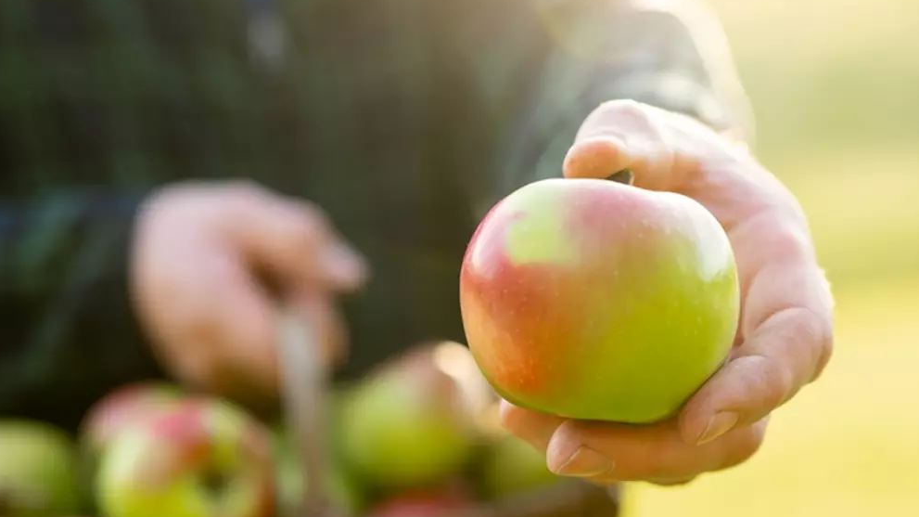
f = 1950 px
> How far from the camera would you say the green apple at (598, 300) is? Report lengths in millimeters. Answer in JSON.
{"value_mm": 546}
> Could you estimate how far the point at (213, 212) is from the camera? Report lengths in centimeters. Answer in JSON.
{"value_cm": 70}
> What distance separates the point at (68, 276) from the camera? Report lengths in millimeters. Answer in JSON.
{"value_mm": 722}
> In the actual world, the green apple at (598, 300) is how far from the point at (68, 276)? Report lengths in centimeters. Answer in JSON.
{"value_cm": 26}
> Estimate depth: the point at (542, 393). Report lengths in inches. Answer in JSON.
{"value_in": 22}
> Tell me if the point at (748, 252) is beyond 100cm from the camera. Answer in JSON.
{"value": false}
